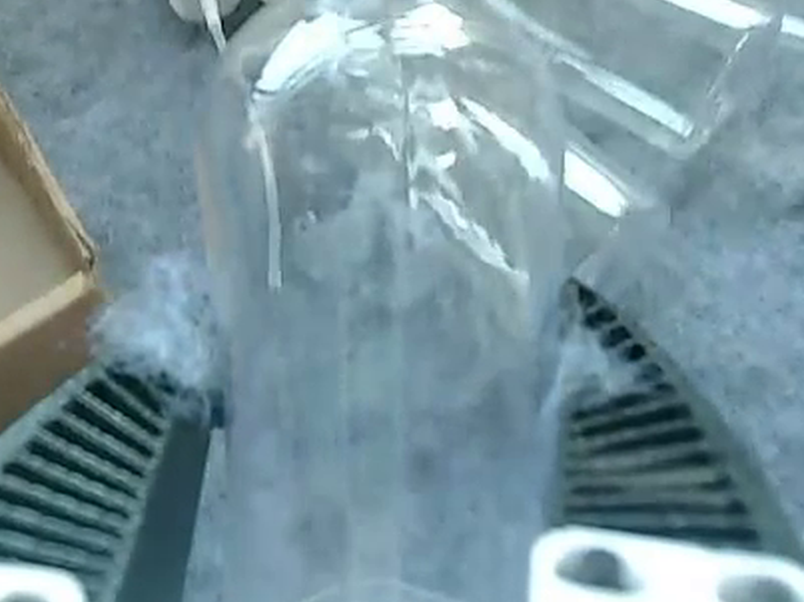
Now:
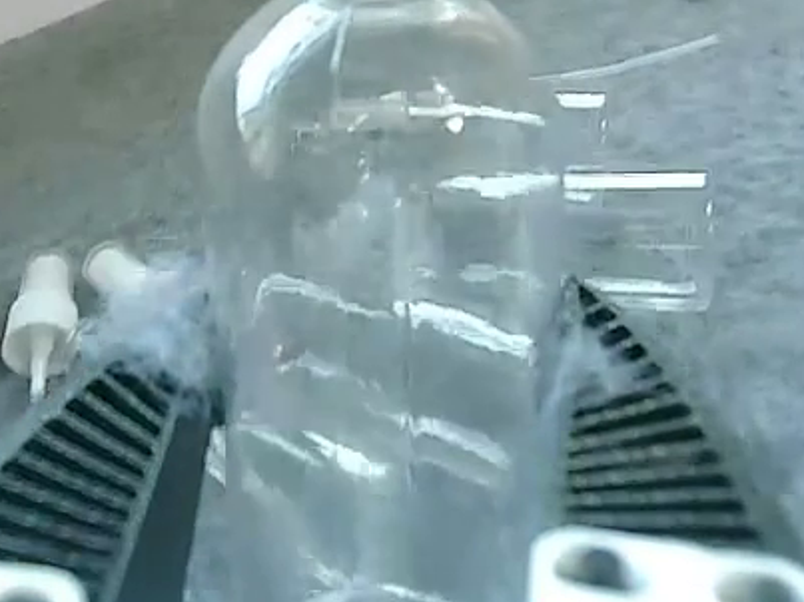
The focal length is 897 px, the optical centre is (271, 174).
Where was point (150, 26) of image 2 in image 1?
out of view
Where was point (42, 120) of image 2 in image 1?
out of view
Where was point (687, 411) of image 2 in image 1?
on the gripper
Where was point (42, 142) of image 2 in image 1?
out of view
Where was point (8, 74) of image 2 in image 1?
out of view
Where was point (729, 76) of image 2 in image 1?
out of view
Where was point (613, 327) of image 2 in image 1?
on the gripper
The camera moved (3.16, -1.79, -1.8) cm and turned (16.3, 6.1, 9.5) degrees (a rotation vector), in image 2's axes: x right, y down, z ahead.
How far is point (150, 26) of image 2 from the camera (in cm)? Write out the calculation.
Same point in image 1: out of view, so can't triangulate
Estimated depth ≈ 45.9 cm
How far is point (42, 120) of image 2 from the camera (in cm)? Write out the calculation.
Same point in image 1: out of view, so can't triangulate
Estimated depth ≈ 40.5 cm
